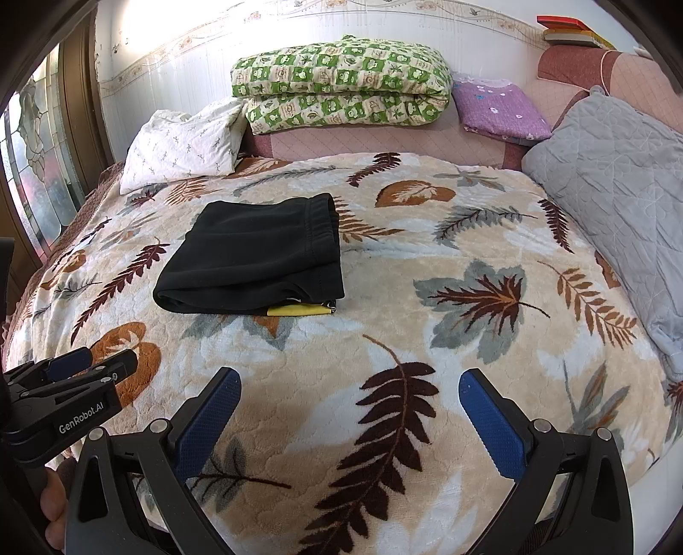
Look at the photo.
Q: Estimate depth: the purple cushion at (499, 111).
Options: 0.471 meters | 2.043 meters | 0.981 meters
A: 0.471 meters
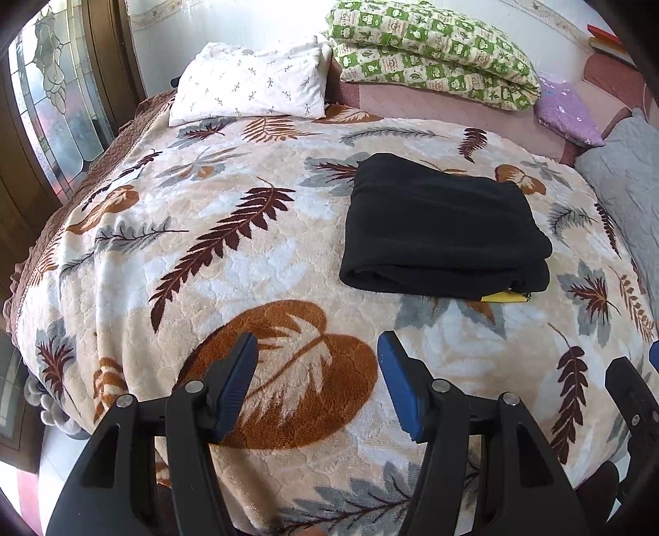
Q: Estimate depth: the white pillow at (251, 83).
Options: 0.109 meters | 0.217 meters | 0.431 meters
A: 0.431 meters
